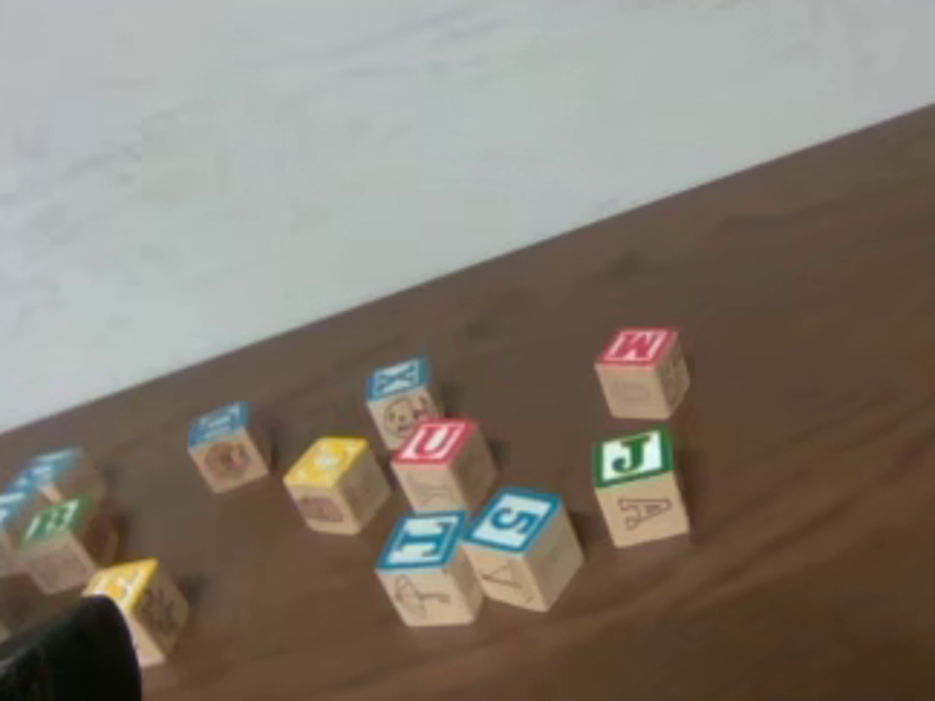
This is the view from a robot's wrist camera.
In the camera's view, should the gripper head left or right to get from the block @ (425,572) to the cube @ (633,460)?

Right

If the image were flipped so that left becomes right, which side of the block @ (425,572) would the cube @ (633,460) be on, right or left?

Left

